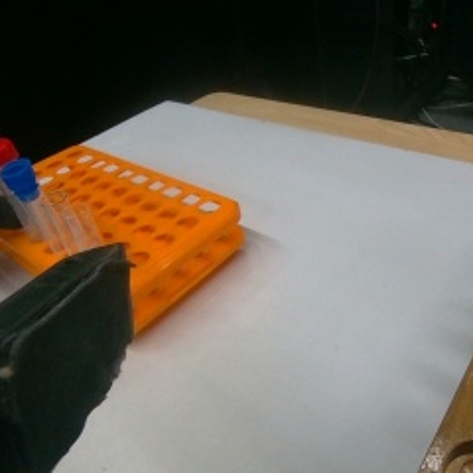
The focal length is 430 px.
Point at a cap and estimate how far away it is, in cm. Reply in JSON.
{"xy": [18, 176], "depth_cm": 24.4}
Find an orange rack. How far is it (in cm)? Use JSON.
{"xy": [160, 215], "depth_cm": 32.6}
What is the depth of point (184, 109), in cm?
62.1
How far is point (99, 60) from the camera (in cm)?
119.9
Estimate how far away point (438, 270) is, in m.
0.304
